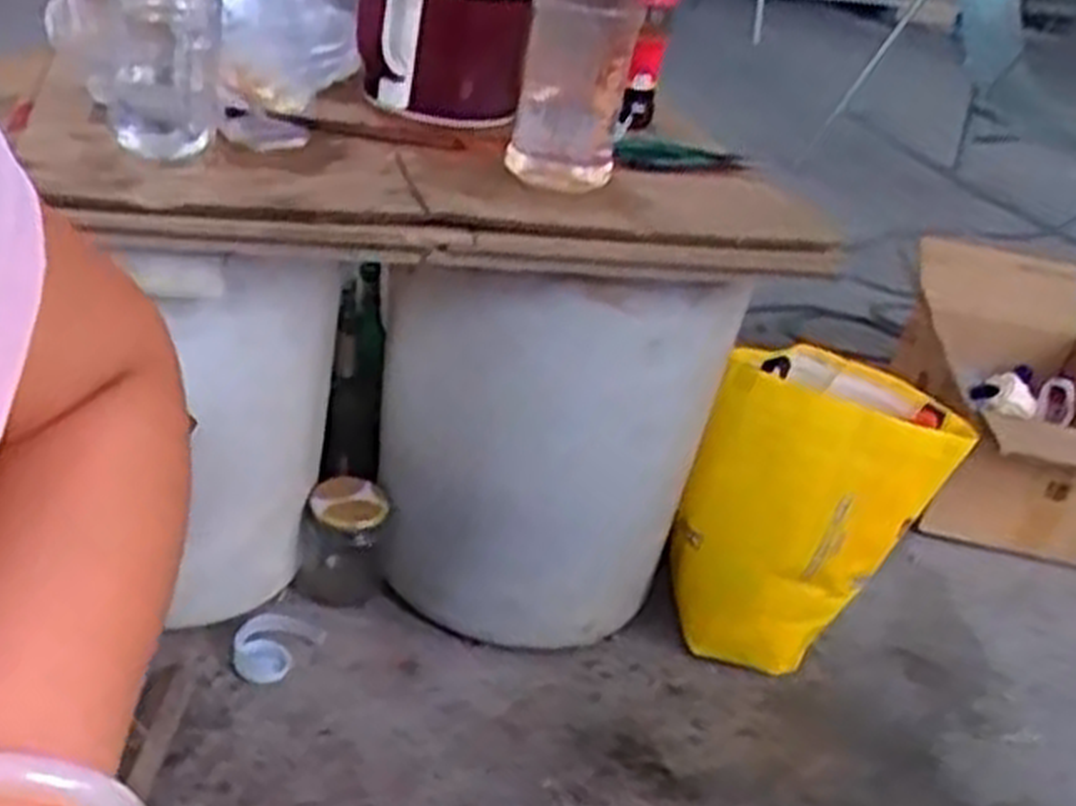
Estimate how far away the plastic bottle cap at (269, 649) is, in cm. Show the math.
Opposite edges: (233, 639), (323, 639)
True size ≈ 9.5 cm
Apparent size = 323 - 233 = 90 px
Focal length ≈ 1180 px
Distance = focal length × true size / apparent size = 1180 × 9.5 / 90 = 124.6 cm
